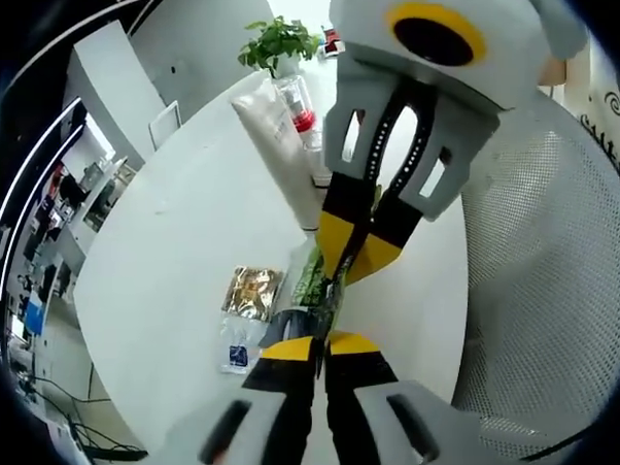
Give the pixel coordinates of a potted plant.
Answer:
(274, 44)

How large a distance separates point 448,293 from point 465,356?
0.224 ft

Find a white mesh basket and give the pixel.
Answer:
[545,264]

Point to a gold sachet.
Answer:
(252, 289)

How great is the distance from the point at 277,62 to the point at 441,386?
112.7 cm

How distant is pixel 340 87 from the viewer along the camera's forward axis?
0.278 ft

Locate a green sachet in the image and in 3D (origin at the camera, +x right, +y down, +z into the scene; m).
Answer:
(315,284), at (0.004, 0.036, 0.151)

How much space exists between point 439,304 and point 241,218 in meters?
0.286

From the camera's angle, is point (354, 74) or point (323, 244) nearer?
point (354, 74)

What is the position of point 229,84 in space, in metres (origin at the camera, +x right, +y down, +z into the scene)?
(-1.068, -1.923, 2.205)

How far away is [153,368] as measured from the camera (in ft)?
0.689

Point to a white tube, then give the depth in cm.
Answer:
(274,126), 13.8 cm

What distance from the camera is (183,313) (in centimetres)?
25.1

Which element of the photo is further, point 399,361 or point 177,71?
point 177,71

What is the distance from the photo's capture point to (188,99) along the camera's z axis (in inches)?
94.31

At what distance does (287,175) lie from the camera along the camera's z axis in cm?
16.4

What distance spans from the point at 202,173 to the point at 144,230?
0.668ft

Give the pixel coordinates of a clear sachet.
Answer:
(236, 349)

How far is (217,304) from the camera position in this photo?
0.245 m

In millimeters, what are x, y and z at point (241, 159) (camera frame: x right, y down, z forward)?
(-147, -155, 430)

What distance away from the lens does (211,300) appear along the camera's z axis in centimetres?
25.2

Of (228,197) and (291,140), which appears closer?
(291,140)

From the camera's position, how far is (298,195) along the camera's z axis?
18.3 cm
